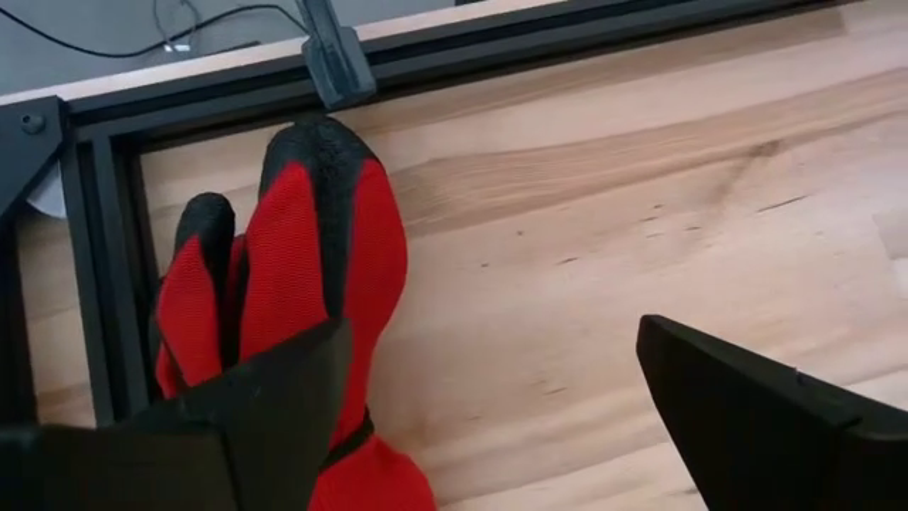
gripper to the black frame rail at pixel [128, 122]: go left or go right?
Left, as far as I can tell.
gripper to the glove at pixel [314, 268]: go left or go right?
Left, as far as I can tell.
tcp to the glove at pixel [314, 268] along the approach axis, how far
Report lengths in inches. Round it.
1 inch in the pointing direction.
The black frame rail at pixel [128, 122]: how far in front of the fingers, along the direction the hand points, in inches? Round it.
4 inches more.
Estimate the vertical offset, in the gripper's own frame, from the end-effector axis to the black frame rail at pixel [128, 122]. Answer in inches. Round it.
Move the gripper 2 inches up.
